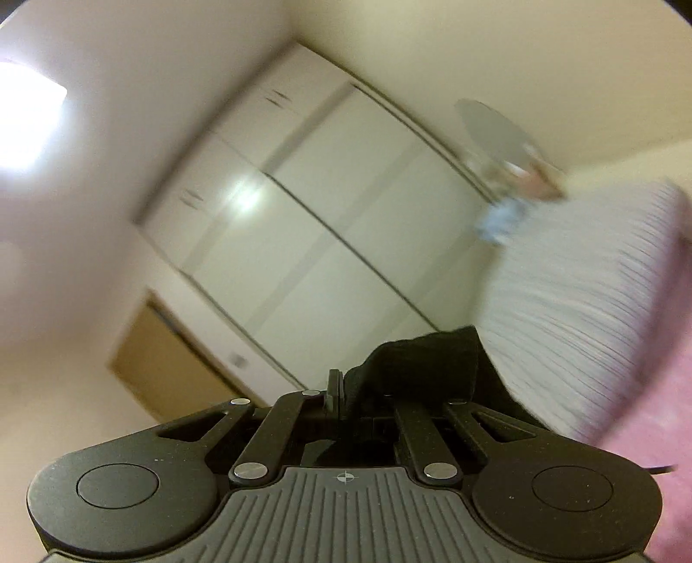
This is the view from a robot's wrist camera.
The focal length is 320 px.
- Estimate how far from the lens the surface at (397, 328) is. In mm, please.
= 1941
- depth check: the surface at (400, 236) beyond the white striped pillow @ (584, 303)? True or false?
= True.
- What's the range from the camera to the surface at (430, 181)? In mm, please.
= 1842
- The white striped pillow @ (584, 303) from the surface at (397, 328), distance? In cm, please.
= 137.3
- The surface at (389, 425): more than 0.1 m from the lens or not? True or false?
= False.
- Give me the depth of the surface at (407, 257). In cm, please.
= 189.5
